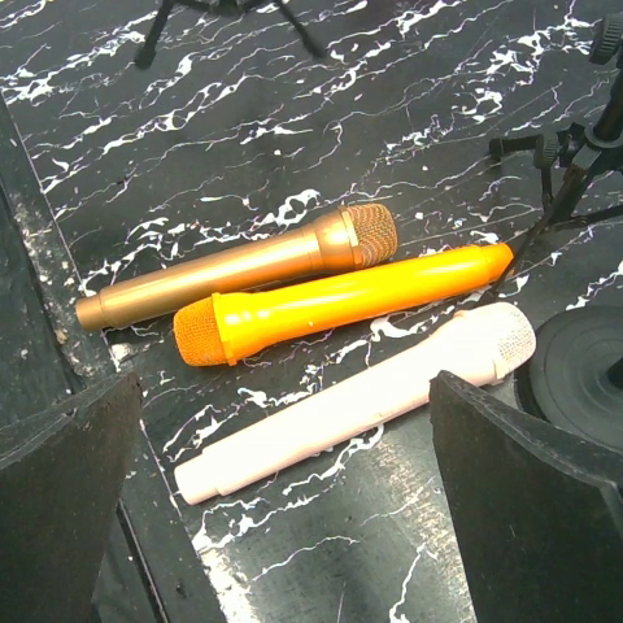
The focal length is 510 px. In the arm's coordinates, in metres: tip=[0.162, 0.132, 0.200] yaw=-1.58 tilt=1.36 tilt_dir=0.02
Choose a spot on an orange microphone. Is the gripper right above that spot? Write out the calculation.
Orange microphone: at (339, 296)
Going straight down, the gripper lands at: (317, 492)
Error right in the picture ≈ 0.019 m
Error up in the picture ≈ 0.118 m
Picture right, in the arm's axes = (cos(yaw), sin(yaw)) = (cos(-1.58), sin(-1.58)) = (-0.009, -1.000)
Picture up, in the arm's axes = (-sin(yaw), cos(yaw)) = (1.000, -0.009)
Move = error right · picture right + error up · picture up = 0.019 · (-0.009, -1.000) + 0.118 · (1.000, -0.009) = (0.118, -0.020) m
Goal = tip + move = (0.162, 0.132) + (0.118, -0.020) = (0.280, 0.112) m
Length of the move = √(0.118² + (-0.020)²) = 0.120 m
Lined up (within 0.02 m)? 0.120 ≥ 0.02, so no
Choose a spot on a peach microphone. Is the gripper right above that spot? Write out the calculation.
Peach microphone: at (352, 404)
Going straight down, the gripper lands at: (317, 492)
Error right in the picture ≈ 0.024 m
Error up in the picture ≈ 0.044 m
Picture right, in the arm's axes = (cos(yaw), sin(yaw)) = (cos(-1.58), sin(-1.58)) = (-0.009, -1.000)
Picture up, in the arm's axes = (-sin(yaw), cos(yaw)) = (1.000, -0.009)
Move = error right · picture right + error up · picture up = 0.024 · (-0.009, -1.000) + 0.044 · (1.000, -0.009) = (0.044, -0.024) m
Goal = tip + move = (0.162, 0.132) + (0.044, -0.024) = (0.206, 0.108) m
Length of the move = √(0.044² + (-0.024)²) = 0.050 m
Lined up (within 0.02 m)? 0.050 ≥ 0.02, so no
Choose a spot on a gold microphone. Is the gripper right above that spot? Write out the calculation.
Gold microphone: at (236, 266)
Going straight down, the gripper lands at: (317, 492)
Error right in the picture ≈ -0.051 m
Error up in the picture ≈ 0.147 m
Picture right, in the arm's axes = (cos(yaw), sin(yaw)) = (cos(-1.58), sin(-1.58)) = (-0.009, -1.000)
Picture up, in the arm's axes = (-sin(yaw), cos(yaw)) = (1.000, -0.009)
Move = error right · picture right + error up · picture up = -0.051 · (-0.009, -1.000) + 0.147 · (1.000, -0.009) = (0.147, 0.050) m
Goal = tip + move = (0.162, 0.132) + (0.147, 0.050) = (0.309, 0.182) m
Length of the move = √(0.147² + 0.050²) = 0.155 m
Lined up (within 0.02 m)? 0.155 ≥ 0.02, so no
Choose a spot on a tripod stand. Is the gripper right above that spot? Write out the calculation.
Tripod stand: at (598, 144)
Going straight down, the gripper lands at: (317, 492)
Error right in the picture ≈ 0.169 m
Error up in the picture ≈ 0.170 m
Picture right, in the arm's axes = (cos(yaw), sin(yaw)) = (cos(-1.58), sin(-1.58)) = (-0.009, -1.000)
Picture up, in the arm's axes = (-sin(yaw), cos(yaw)) = (1.000, -0.009)
Move = error right · picture right + error up · picture up = 0.169 · (-0.009, -1.000) + 0.170 · (1.000, -0.009) = (0.168, -0.171) m
Goal = tip + move = (0.162, 0.132) + (0.168, -0.171) = (0.330, -0.039) m
Length of the move = √(0.168² + (-0.171)²) = 0.240 m
Lined up (within 0.02 m)? 0.240 ≥ 0.02, so no
